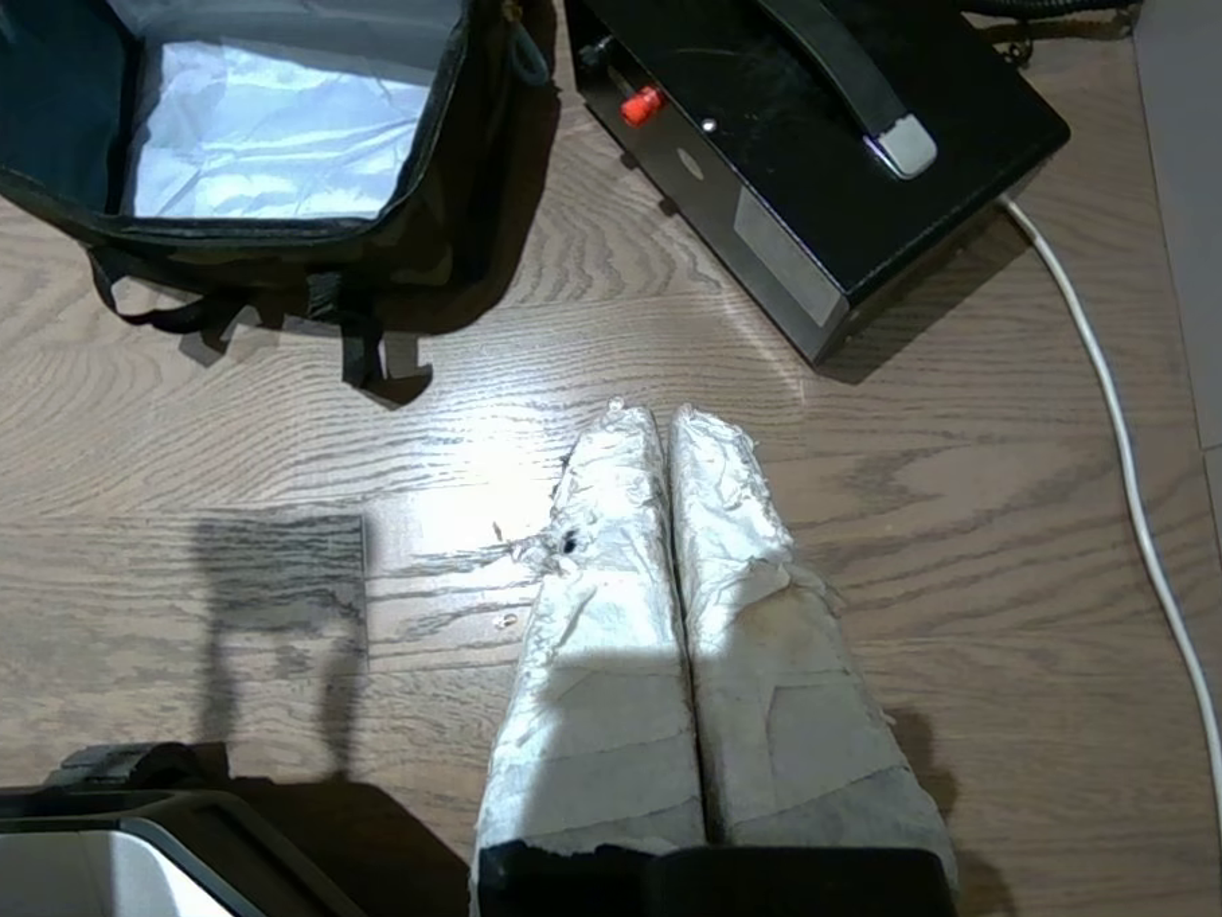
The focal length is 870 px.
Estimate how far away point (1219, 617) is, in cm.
59.2
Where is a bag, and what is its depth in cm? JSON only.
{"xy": [245, 139], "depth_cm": 67.6}
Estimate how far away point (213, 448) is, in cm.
65.2
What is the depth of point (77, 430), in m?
0.661
